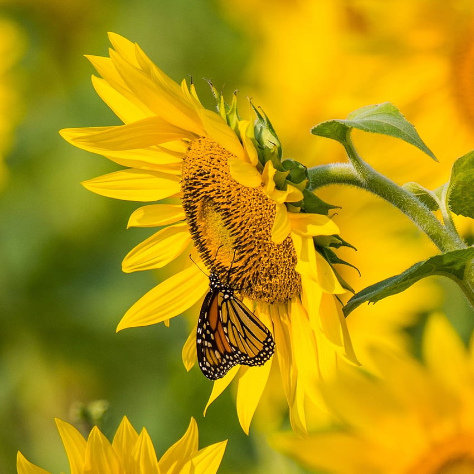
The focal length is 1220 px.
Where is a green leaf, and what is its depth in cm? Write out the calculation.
Position in the image: (373, 124)
Edges: (311, 129), (417, 132)
Span in the image = √((417 − 311)² + (132 − 129)²) = 106 px
Real span ≈ 5.1 cm
Distance = focal length × real span / span in the image = 1220 × 5.1 / 106 = 58.7 cm
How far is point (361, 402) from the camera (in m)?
0.698
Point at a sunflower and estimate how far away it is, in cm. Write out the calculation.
Position in the image: (219, 223)
Edges: (111, 33), (320, 401)
Span in the image = √((320 − 111)² + (401 − 33)²) = 423 px
Real span ≈ 23.5 cm
Distance = focal length × real span / span in the image = 1220 × 23.5 / 423 = 67.8 cm
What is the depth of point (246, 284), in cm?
69.5
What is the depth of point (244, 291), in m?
0.704
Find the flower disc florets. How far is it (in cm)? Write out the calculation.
Position in the image: (236, 227)
Edges: (189, 147), (281, 302)
Span in the image = √((281 − 189)² + (302 − 147)²) = 180 px
Real span ≈ 10.1 cm
Distance = focal length × real span / span in the image = 1220 × 10.1 / 180 = 68.5 cm
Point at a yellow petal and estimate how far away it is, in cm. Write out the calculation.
Position in the image: (129, 135)
Edges: (62, 132), (197, 135)
Span in the image = √((197 − 62)² + (135 − 132)²) = 135 px
Real span ≈ 7.3 cm
Distance = focal length × real span / span in the image = 1220 × 7.3 / 135 = 66.0 cm
